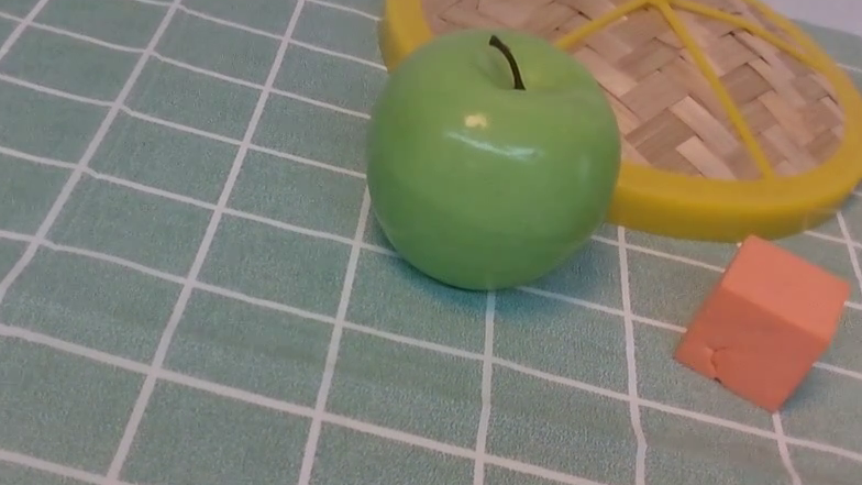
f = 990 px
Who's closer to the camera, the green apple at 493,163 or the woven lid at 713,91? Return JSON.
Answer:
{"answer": "green apple"}
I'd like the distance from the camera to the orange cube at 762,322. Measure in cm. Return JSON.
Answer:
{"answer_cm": 30.5}
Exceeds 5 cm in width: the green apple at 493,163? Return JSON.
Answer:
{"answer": true}
